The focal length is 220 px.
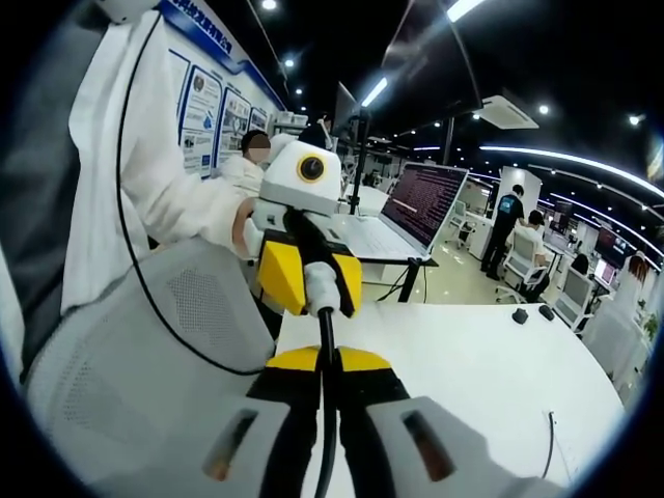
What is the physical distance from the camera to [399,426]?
45 mm

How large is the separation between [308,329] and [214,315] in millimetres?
227

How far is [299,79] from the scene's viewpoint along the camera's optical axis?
3360mm

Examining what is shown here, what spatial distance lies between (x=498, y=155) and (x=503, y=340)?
19.920 ft

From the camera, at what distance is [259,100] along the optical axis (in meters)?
2.93

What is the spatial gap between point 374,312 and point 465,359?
0.26 metres

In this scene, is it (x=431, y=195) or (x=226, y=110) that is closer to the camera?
(x=431, y=195)

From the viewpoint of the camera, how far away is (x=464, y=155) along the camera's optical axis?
14.833 ft

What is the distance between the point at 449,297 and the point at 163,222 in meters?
2.49

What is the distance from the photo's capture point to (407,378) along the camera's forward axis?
345 mm

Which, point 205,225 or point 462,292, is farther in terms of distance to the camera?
point 462,292

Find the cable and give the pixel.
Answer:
(327, 330)

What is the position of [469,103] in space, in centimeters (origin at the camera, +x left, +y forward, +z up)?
(-25.8, 27.8, 27.7)

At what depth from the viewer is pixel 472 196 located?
4774 millimetres

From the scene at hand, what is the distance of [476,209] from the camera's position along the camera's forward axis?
4717mm

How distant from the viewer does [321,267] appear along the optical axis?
5.24 inches

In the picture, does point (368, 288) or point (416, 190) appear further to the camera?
point (368, 288)

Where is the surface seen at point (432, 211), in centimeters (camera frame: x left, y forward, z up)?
(-26.3, 52.7, 10.5)
